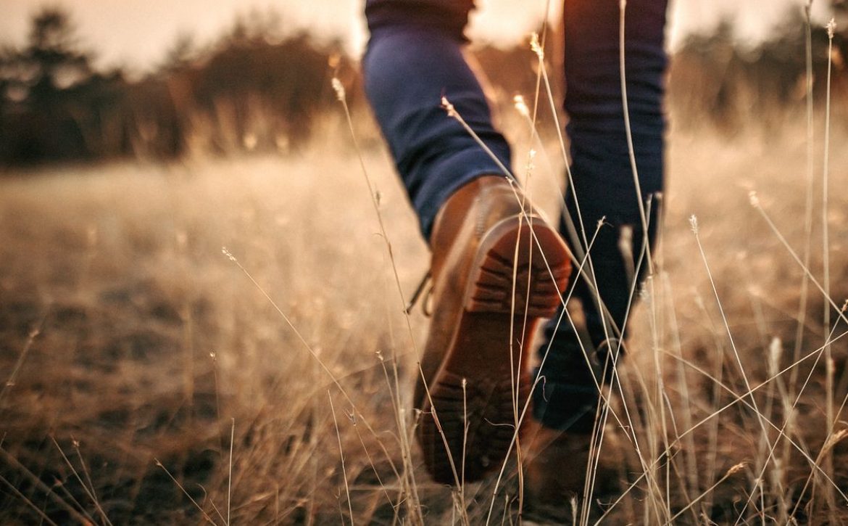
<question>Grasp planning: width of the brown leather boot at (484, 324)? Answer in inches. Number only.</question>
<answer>4</answer>
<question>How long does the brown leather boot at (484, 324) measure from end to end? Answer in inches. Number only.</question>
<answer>11</answer>
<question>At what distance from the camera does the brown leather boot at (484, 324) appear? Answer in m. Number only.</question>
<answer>0.75</answer>
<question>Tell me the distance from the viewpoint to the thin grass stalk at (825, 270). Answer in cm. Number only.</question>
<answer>77</answer>
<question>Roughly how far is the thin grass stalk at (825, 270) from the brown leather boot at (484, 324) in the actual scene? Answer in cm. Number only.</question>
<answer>32</answer>
